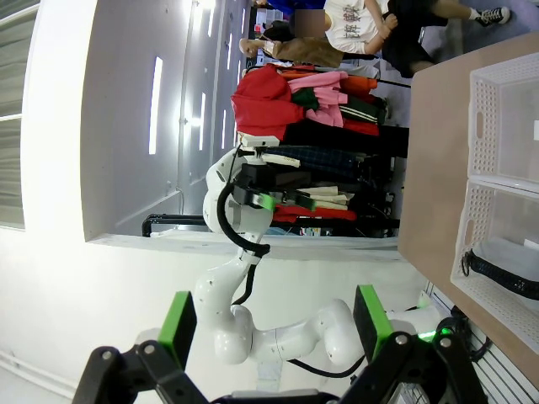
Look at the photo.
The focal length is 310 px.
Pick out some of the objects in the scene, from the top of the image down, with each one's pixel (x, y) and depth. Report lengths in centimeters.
1. black garment: [402, 49], 163.3 cm
2. pink garment: [326, 86], 171.1 cm
3. red garment: [263, 105], 176.0 cm
4. white plastic basket: [504, 120], 45.6 cm
5. red garment: [365, 128], 179.2 cm
6. black garment: [393, 141], 187.0 cm
7. dark plaid garment: [343, 163], 187.5 cm
8. black garment: [317, 176], 192.5 cm
9. white plastic basket: [490, 210], 50.2 cm
10. black strap: [518, 284], 32.7 cm

